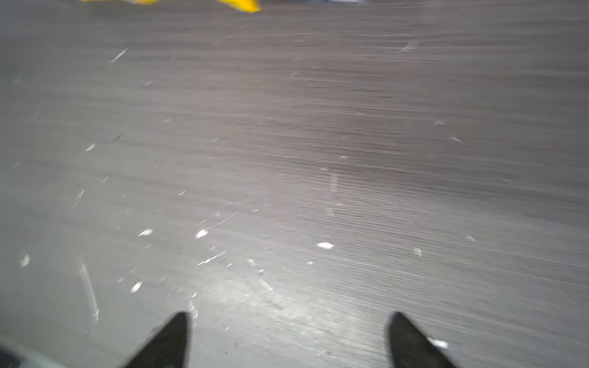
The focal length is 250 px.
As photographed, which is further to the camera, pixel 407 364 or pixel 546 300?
pixel 546 300

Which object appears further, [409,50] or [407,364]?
[409,50]

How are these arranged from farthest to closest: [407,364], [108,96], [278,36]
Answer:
1. [108,96]
2. [278,36]
3. [407,364]

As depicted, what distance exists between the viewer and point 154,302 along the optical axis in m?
0.287

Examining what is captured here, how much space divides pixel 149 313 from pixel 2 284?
0.262 m

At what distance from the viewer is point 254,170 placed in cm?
26.1

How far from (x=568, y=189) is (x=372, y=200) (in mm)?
146

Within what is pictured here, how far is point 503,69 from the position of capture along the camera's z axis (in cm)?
20.8

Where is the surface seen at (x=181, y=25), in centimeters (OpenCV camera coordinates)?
(-13.7, -17.7, 29.7)

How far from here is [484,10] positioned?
214 mm

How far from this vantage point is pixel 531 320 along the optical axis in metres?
0.195

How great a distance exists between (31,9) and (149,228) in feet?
1.244

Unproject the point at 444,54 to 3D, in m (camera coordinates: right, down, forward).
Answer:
(0.133, -0.107, 0.220)

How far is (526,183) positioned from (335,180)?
15.2 cm

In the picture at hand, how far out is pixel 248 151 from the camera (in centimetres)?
26.4

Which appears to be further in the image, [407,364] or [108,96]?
[108,96]

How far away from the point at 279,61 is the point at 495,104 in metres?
0.201

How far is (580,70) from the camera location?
0.195 metres

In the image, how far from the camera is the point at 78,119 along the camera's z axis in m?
0.334

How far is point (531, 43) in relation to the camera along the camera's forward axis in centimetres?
20.4

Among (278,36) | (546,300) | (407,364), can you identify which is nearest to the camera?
(407,364)

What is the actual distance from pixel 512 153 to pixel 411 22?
5.44 inches

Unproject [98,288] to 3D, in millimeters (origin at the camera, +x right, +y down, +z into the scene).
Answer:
(-245, 122, 311)
